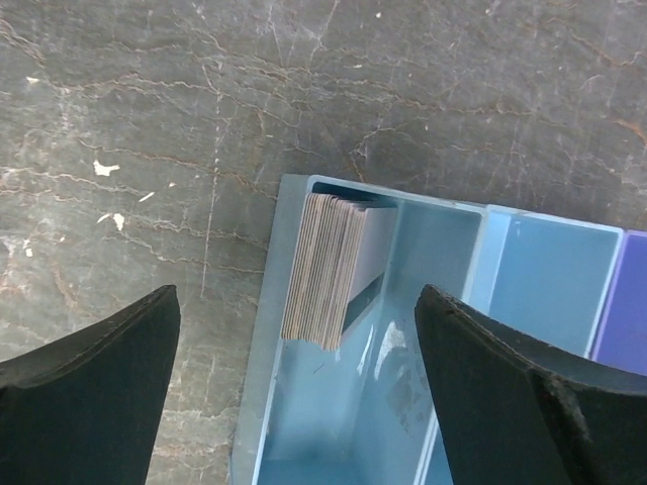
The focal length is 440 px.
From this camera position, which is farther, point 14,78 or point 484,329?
point 14,78

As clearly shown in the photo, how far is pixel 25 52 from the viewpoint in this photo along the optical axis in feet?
0.59

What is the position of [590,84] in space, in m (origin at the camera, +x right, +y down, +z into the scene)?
(0.160, -0.095, 0.269)

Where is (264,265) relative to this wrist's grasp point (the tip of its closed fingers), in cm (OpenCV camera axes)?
(-2.2, -0.5, 8.1)

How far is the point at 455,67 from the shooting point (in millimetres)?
241

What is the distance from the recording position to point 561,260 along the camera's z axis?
8.99 inches

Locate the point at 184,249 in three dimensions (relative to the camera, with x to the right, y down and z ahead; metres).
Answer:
(-0.070, 0.003, 0.216)

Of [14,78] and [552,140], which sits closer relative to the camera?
[14,78]

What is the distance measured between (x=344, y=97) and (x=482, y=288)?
0.14 meters

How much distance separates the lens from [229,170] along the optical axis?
21.5cm

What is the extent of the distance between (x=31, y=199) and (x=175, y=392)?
0.12 meters

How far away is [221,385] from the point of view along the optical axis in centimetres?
23.5

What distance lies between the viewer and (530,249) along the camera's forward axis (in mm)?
249

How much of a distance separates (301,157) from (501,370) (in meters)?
0.16

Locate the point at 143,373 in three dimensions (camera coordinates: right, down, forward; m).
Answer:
(-0.047, 0.034, 0.111)

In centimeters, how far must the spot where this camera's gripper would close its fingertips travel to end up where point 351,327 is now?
4.3

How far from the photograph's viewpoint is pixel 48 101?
0.611 feet

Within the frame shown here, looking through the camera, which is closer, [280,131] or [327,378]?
[280,131]

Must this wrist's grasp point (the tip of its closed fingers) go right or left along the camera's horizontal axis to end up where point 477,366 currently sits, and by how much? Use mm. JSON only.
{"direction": "right", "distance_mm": 44}

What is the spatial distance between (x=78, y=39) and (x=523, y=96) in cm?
23.3

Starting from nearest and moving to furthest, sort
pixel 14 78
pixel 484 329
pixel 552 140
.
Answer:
pixel 484 329 < pixel 14 78 < pixel 552 140

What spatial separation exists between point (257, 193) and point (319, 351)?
0.10 metres

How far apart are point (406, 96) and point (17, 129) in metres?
0.19

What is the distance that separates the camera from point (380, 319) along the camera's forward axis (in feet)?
0.82

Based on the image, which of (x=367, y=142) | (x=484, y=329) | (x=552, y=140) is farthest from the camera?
(x=552, y=140)

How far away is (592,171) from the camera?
0.28m

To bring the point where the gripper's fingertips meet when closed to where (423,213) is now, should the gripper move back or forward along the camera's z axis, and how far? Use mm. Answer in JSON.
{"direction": "forward", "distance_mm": 68}
